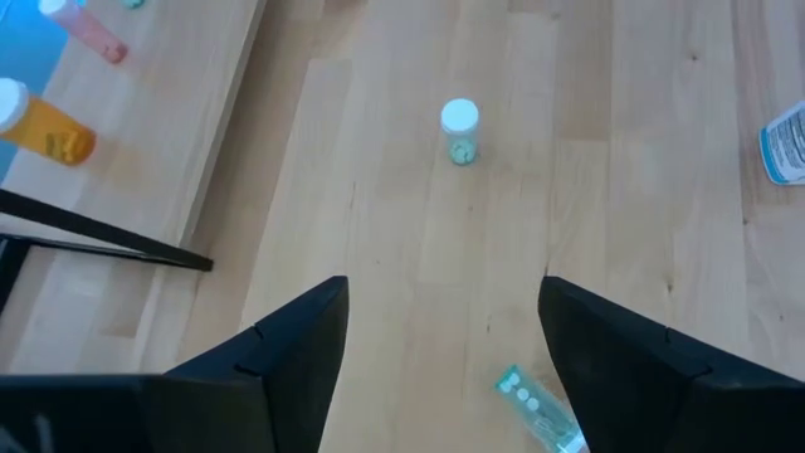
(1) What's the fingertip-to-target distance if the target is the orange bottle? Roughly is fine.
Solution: 38 cm
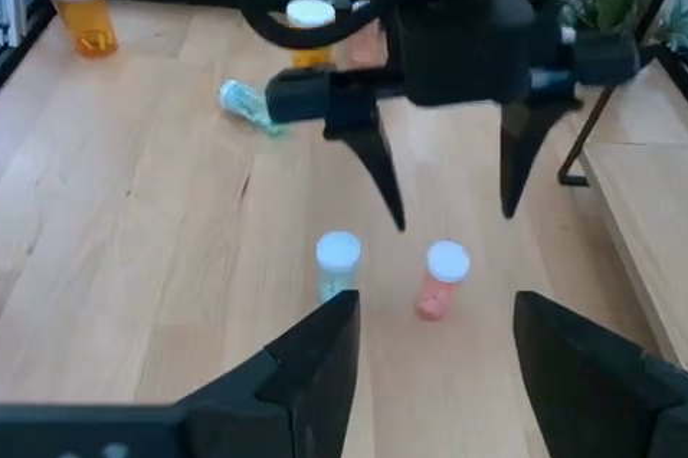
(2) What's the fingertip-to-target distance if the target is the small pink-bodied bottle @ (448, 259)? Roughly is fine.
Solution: 18 cm
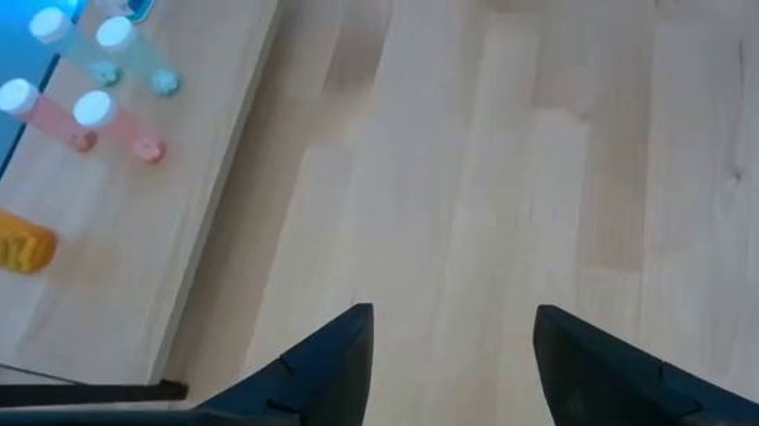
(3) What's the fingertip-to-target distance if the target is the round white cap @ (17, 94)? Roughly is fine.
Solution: 38 cm
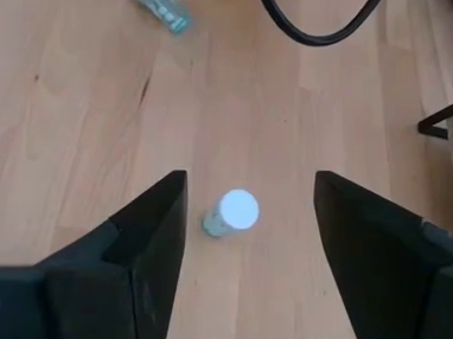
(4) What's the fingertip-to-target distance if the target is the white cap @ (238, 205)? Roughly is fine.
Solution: 15 cm
